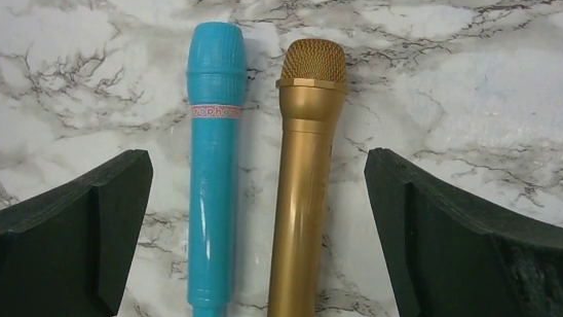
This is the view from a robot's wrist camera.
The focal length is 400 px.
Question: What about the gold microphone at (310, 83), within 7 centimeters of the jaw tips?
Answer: No

